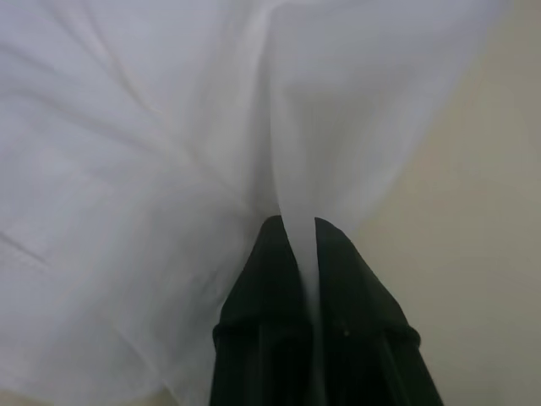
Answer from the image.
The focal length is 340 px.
**Please report the distance between the lens and the surface at (304, 298). I need it in metres. Tell me briefly.**
The scene depth at the surface at (304, 298) is 0.062 meters.

**What's the z-distance of the surface at (376, 287) from the camera in metres? Use a full sentence.**
The z-distance from the camera to the surface at (376, 287) is 0.063 meters.

**Estimate the camera's range to the surface at (295, 271). I need it in metres. Use a full sentence.**
The image puts the surface at (295, 271) at a depth of 0.063 meters.

